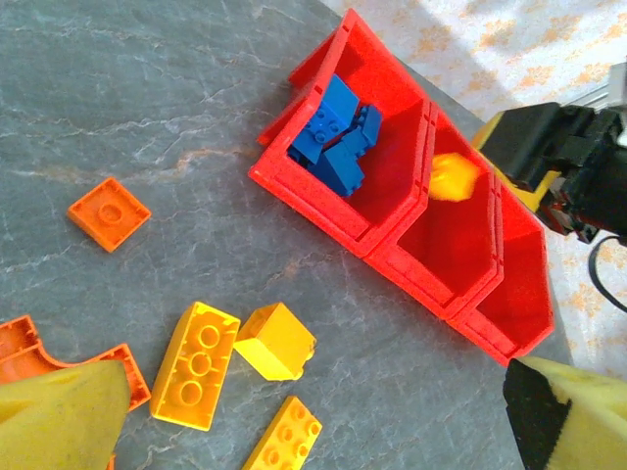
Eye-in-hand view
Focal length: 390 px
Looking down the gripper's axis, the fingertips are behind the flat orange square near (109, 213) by 13.4 cm.
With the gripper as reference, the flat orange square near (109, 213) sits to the left.
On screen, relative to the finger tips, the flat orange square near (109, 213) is higher.
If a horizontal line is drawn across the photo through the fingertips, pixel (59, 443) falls below it.
